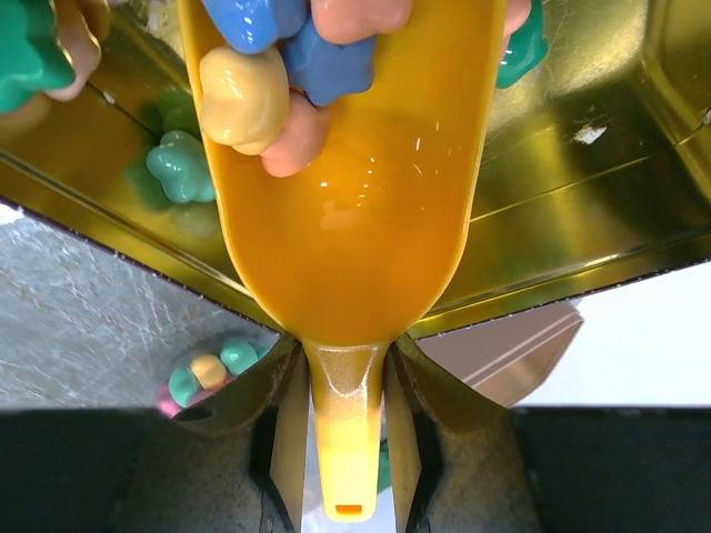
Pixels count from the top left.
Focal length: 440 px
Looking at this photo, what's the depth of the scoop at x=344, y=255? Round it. 0.12m
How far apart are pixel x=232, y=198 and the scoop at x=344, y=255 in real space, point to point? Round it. 0.03m
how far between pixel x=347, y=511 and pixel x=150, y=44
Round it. 0.16m
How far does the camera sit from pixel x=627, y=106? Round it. 0.17m
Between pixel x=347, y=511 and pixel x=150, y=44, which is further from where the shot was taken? pixel x=347, y=511
